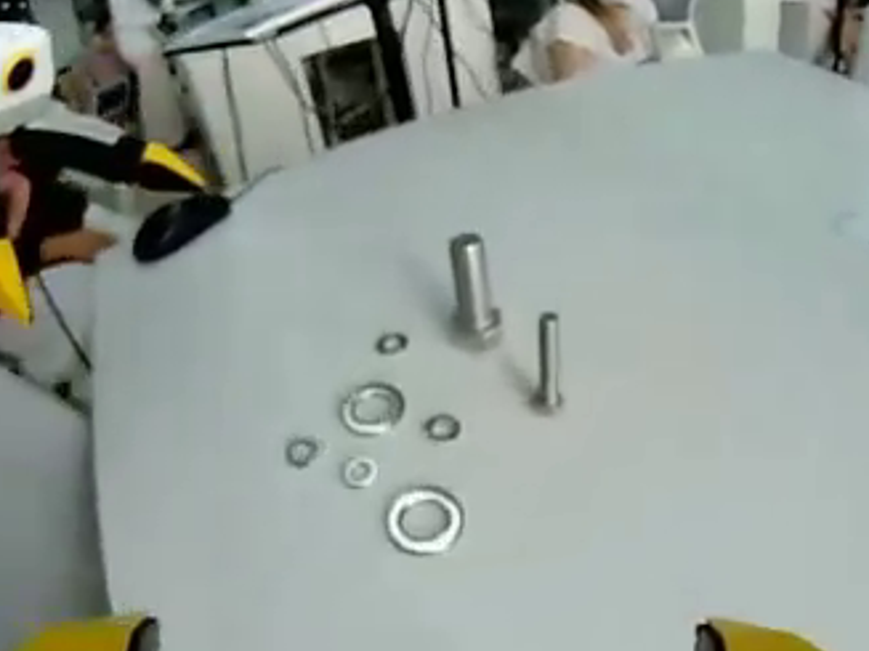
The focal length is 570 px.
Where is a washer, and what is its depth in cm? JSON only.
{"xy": [413, 498], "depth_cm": 26.6}
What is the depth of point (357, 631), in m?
0.222
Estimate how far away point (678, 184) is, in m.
0.433
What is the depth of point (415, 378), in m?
0.322
